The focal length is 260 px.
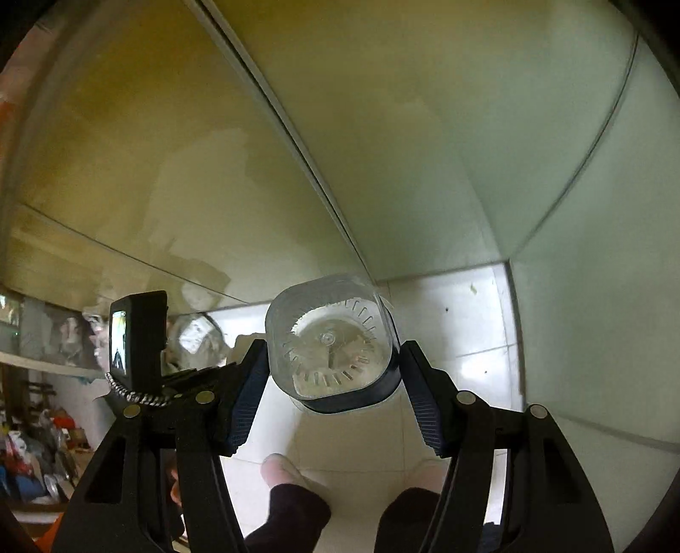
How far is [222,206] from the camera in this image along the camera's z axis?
0.250 meters

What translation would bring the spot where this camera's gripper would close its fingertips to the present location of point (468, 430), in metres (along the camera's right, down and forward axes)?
(0.037, 0.005, -0.073)

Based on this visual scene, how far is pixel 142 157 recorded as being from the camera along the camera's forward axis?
155mm

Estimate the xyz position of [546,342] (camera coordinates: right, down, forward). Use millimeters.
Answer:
(418, 119, 370)

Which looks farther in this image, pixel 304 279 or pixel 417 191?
pixel 304 279

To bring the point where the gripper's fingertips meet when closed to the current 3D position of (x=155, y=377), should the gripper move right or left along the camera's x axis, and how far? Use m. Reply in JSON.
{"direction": "left", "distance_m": 0.113}

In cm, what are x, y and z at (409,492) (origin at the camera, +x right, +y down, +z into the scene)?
(18.4, 50.2, 45.0)

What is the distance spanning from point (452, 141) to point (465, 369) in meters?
0.520

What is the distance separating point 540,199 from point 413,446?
0.570 meters

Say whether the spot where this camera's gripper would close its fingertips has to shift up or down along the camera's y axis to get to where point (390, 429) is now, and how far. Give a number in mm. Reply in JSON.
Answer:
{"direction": "down", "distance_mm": 317}

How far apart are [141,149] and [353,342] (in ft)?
0.687

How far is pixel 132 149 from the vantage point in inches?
5.65

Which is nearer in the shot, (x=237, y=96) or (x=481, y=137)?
(x=237, y=96)

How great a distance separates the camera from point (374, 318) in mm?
103

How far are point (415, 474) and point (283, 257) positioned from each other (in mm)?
588

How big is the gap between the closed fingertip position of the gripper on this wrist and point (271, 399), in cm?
61.8

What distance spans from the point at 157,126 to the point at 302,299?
0.165 metres

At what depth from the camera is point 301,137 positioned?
0.175m

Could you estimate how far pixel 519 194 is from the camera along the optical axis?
0.256 metres

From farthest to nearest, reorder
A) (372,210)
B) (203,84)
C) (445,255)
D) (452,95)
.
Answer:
(445,255) > (372,210) > (452,95) > (203,84)

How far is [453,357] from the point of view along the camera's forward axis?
54.7 centimetres

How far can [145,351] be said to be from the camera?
128 millimetres

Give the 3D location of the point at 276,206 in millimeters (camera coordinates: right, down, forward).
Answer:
(-59, -79, 266)

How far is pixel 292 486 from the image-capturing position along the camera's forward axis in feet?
1.734

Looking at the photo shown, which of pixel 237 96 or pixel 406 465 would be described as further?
pixel 406 465

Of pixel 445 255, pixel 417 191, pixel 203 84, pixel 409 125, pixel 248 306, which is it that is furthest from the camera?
pixel 248 306

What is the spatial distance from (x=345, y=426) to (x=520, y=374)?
45.1 centimetres
